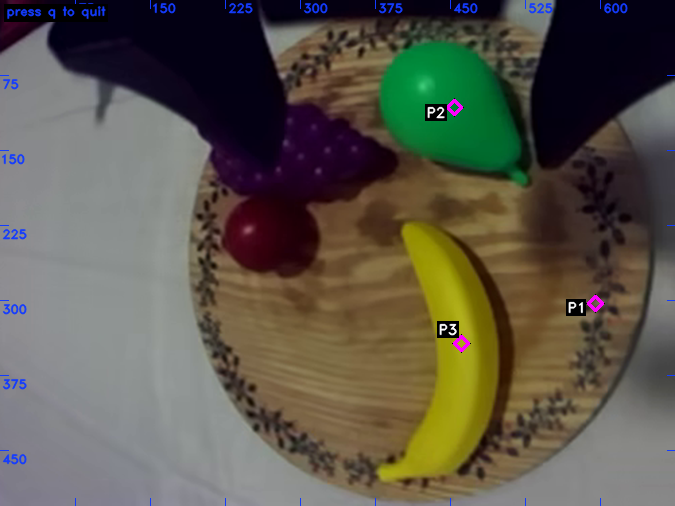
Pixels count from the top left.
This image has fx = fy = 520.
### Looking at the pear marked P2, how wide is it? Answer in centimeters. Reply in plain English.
The pear marked P2 has a width of 7.7 centimeters.

